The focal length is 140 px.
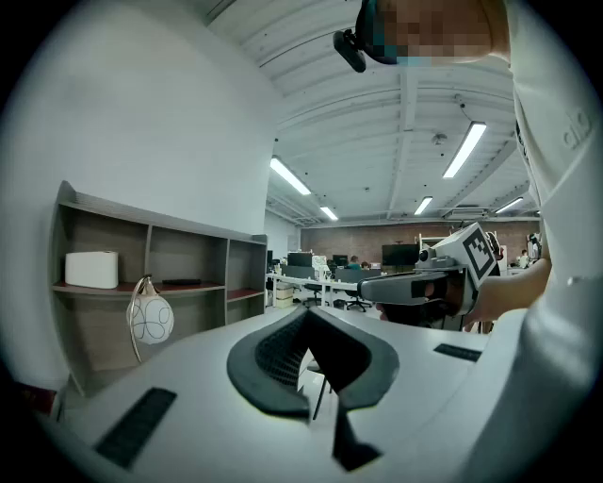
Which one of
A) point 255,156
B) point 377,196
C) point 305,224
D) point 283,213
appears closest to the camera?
point 255,156

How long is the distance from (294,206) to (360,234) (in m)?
2.673

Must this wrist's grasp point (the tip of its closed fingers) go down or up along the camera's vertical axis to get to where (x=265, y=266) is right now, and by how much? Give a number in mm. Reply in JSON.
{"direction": "down", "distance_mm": 105}

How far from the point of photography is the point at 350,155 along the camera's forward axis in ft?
7.759

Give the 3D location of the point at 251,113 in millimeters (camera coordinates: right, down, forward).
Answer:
(-428, -1021, 891)

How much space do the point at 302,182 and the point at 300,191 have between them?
1.000 ft

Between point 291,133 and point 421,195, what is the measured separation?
157.12 inches

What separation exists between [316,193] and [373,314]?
346.7 centimetres

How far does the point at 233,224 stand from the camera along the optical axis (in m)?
0.782

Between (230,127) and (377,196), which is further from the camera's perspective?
(377,196)

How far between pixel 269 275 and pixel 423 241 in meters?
5.489

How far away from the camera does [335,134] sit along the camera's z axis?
75.20 inches

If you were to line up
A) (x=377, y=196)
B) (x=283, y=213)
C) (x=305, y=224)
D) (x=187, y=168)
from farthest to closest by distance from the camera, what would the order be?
1. (x=305, y=224)
2. (x=283, y=213)
3. (x=377, y=196)
4. (x=187, y=168)

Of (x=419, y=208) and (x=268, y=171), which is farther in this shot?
(x=419, y=208)

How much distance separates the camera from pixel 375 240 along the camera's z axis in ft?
16.339

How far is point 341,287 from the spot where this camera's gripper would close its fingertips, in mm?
2654

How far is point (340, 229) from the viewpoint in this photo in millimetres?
5321

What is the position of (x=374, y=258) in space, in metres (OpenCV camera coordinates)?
(2.600, 0.731, 4.873)

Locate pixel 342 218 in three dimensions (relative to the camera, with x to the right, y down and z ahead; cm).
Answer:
(146.9, -78.8, 524.5)

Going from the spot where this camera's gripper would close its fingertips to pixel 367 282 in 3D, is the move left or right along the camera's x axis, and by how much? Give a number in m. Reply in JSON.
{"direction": "right", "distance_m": 0.067}

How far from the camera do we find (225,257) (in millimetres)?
570

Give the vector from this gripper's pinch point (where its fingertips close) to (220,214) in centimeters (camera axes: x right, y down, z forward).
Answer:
(-46.2, -18.8, 59.8)

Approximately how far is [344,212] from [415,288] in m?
5.171

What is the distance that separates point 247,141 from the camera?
875mm

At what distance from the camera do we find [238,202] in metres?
0.822

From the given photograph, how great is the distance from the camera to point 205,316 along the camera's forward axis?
0.567 m

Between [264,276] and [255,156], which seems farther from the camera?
[255,156]
